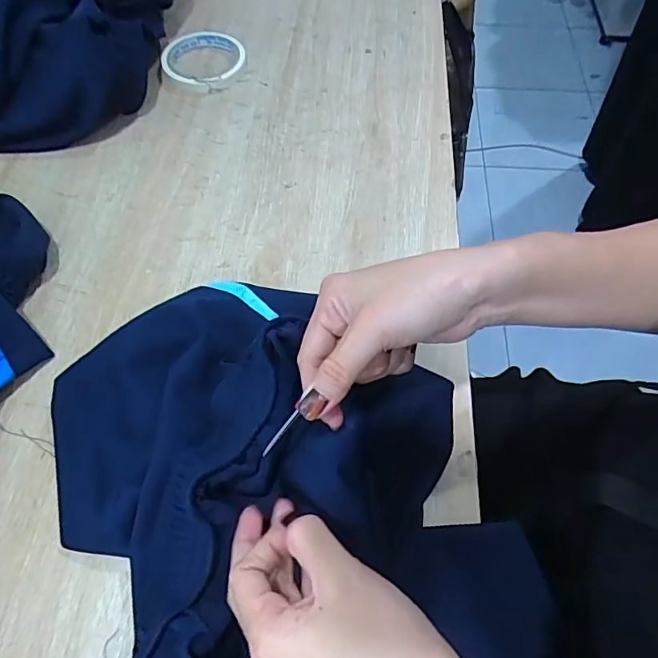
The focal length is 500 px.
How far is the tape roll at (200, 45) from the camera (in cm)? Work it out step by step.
Endpoints: (160, 60), (246, 60)
True size ~ 9.8 cm
Size in pixels = 246 - 160 = 86 px
Depth = focal length * true size / size in pixels = 500 * 9.8 / 86 = 57.0 cm
